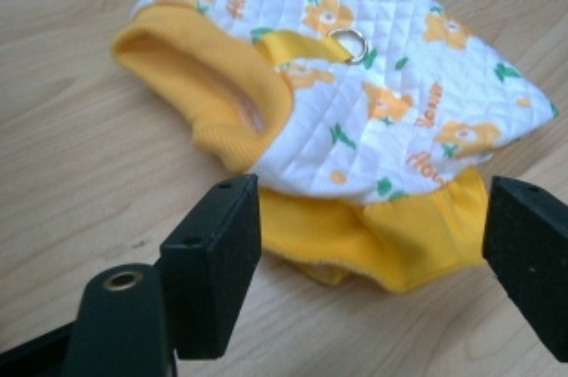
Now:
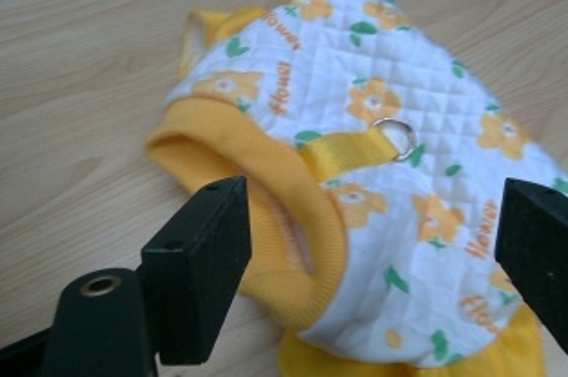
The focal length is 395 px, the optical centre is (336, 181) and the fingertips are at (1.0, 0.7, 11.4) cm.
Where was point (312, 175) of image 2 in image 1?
[266, 63]
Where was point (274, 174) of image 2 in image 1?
[230, 62]
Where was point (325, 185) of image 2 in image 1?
[278, 68]
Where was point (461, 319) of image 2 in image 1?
[407, 172]
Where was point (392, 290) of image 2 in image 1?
[339, 144]
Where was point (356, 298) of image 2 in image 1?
[300, 139]
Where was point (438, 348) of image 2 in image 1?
[381, 187]
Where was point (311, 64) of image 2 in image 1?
out of view
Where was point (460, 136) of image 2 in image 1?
[407, 36]
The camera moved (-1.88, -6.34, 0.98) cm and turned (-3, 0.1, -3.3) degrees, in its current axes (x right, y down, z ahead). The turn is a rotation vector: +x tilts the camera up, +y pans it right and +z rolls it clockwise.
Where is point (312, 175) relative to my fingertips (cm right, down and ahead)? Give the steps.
In image 1: (266, 63)
Lens distortion: small
Without the rotation = (266, 63) rotated by (3, -0.1, 3.3) degrees = (272, 36)
Disparity in y = 36 − 175 = -139 px
Pixels from centre = 36 − 181 = -145 px
Depth = (focal length × move down − pixels from centre × move ahead) / disparity = (395 × (-6.34) − (-145) × 0.98) / (-139) = (-2504.3 − (-142.1)) / (-139) = -2362.2 / (-139) = 17.0 cm
Right of the camera = (x − centre x) × depth / focal length = (312 − 336) × 17.0 / 395 = -1.0 cm
Down from the camera = (y − centre y) × depth / focal length = (175 − 181) × 17.0 / 395 = -0.3 cm
Offset = (right, down, depth) − fingertips = (-1.0, -0.3, 17.0) − (1.0, 0.7, 11.4) = (-2.0, -1.0, 5.6) cm
Between the fingers? no
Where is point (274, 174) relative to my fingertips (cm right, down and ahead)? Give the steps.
In image 1: (230, 62)
Lens distortion: small
Without the rotation = (230, 62) rotated by (3, -0.1, 3.3) degrees = (235, 33)
Disparity in y = 33 − 174 = -141 px
Pixels from centre = 33 − 181 = -148 px
Depth = (focal length × move down − pixels from centre × move ahead) / disparity = (395 × (-6.34) − (-148) × 0.98) / (-141) = (-2504.3 − (-145.04)) / (-141) = -2359.26 / (-141) = 16.7 cm
Right of the camera = (x − centre x) × depth / focal length = (274 − 336) × 16.7 / 395 = -2.6 cm
Down from the camera = (y − centre y) × depth / focal length = (174 − 181) × 16.7 / 395 = -0.3 cm
Offset = (right, down, depth) − fingertips = (-2.6, -0.3, 16.7) − (1.0, 0.7, 11.4) = (-3.6, -1.0, 5.3) cm
Between the fingers? no
